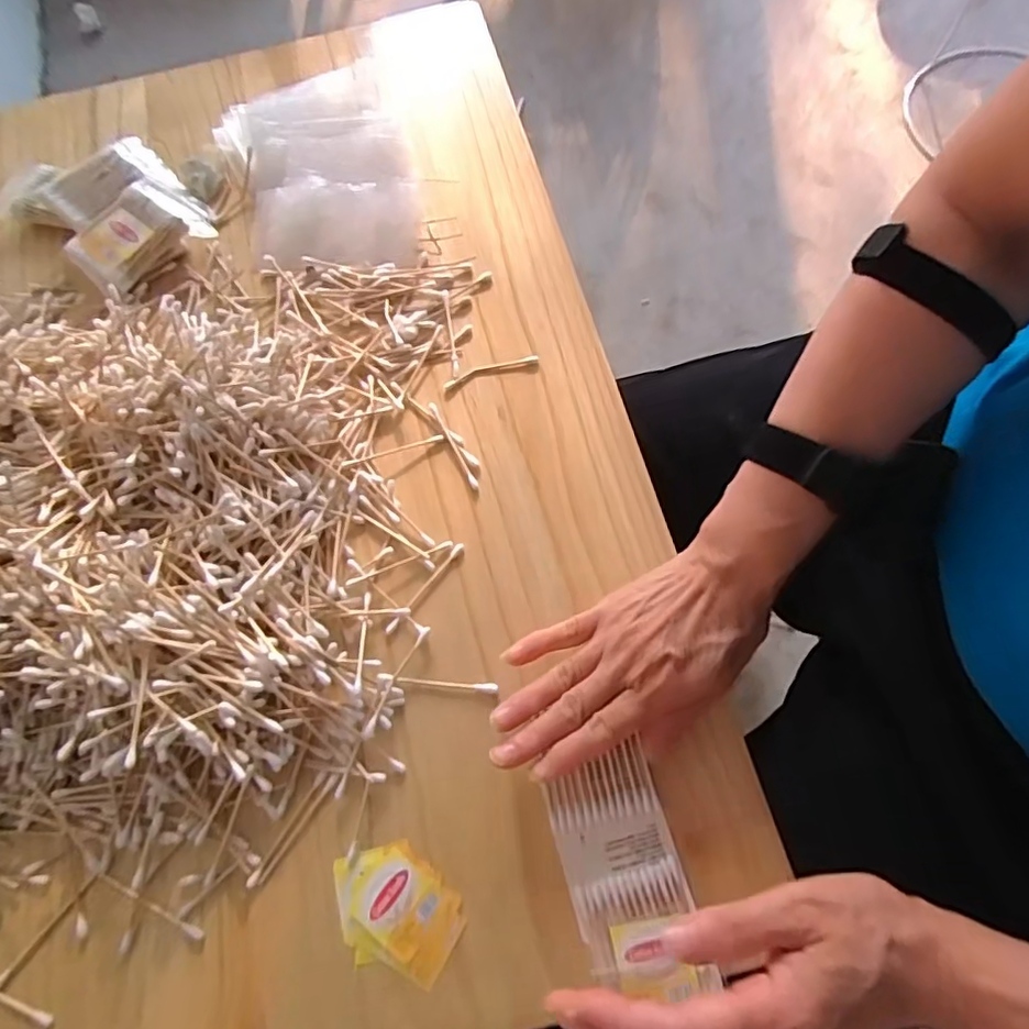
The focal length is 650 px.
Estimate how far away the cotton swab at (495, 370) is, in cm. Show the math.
Edges: (444, 384), (539, 360)
Actual size ≈ 7.1 cm
Apparent size = √((539 − 444)² + (384 − 360)²) = 98 px
Distance from the camera = focal length × actual size ÷ apparent size = 650 × 7.1 ÷ 98 = 47.1 cm
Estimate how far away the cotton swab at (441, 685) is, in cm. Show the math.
Edges: (395, 683), (499, 690)
Actual size ≈ 6.3 cm
Apparent size = √((499 − 395)² + (690 − 683)²) = 104 px
Distance from the camera = focal length × actual size ÷ apparent size = 650 × 6.3 ÷ 104 = 39.4 cm
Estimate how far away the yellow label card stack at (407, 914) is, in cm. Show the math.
Edges: (406, 842), (407, 978)
Actual size ≈ 7.4 cm
Apparent size = √((407 − 406)² + (978 − 842)²) = 136 px
Distance from the camera = focal length × actual size ÷ apparent size = 650 × 7.4 ÷ 136 = 35.4 cm
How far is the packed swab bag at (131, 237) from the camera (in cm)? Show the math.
Edges: (81, 271), (195, 200)
Actual size ≈ 10.4 cm
Apparent size = √((195 − 81)² + (271 − 200)²) = 134 px
Distance from the camera = focal length × actual size ÷ apparent size = 650 × 10.4 ÷ 134 = 50.4 cm
